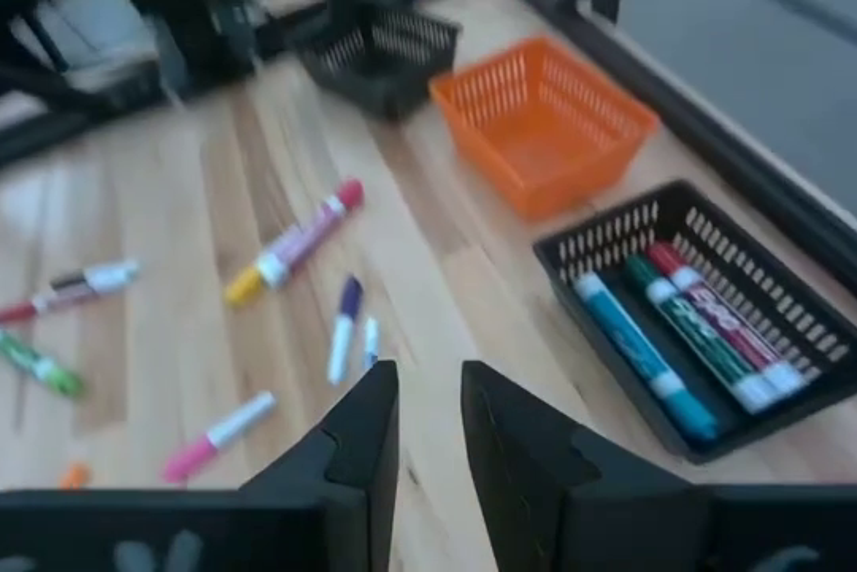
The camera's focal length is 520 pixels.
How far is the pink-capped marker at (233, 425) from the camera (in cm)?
34.3
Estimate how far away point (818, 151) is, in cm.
138.4
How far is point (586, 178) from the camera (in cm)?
37.8
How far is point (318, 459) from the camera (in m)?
0.065
